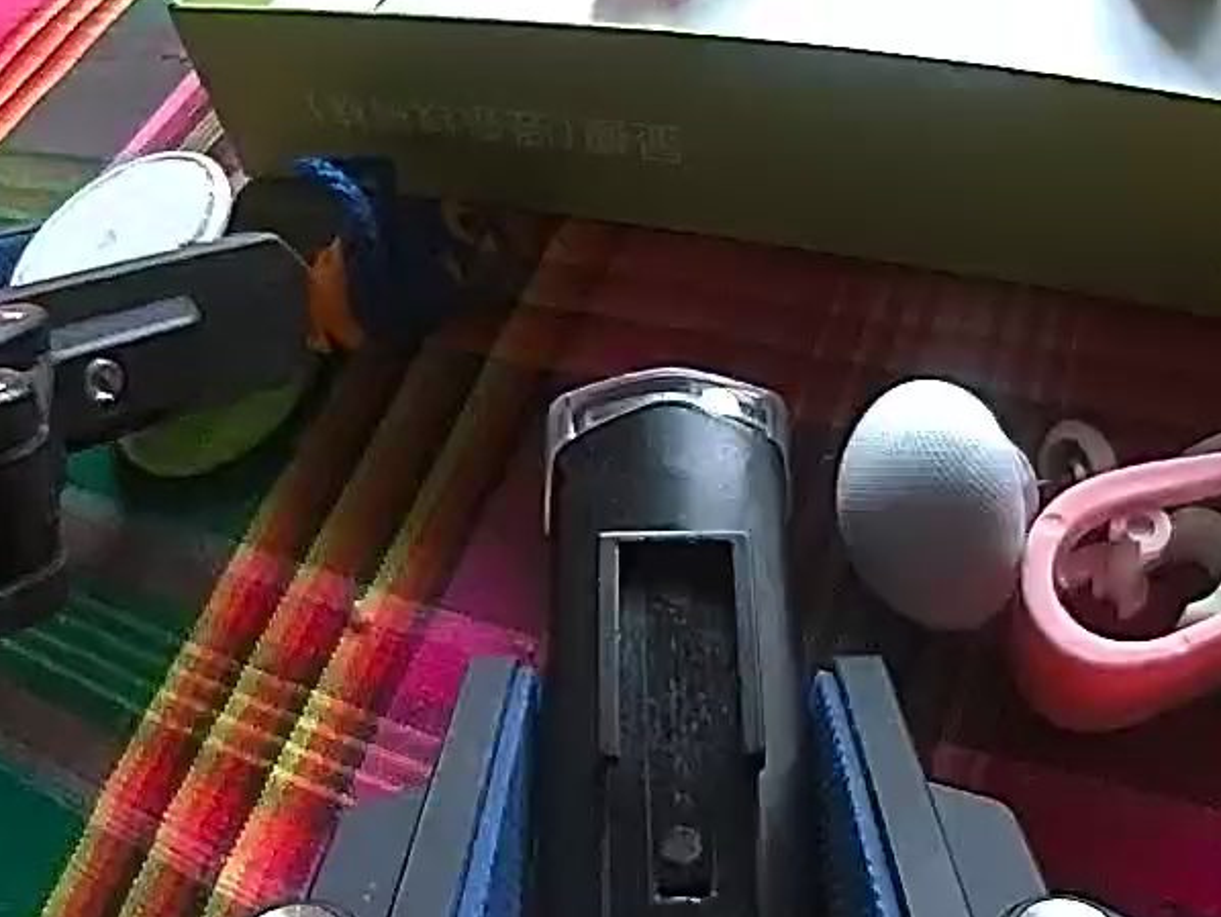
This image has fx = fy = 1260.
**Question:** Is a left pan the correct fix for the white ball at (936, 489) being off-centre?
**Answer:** no

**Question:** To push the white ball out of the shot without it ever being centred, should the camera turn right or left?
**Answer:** left

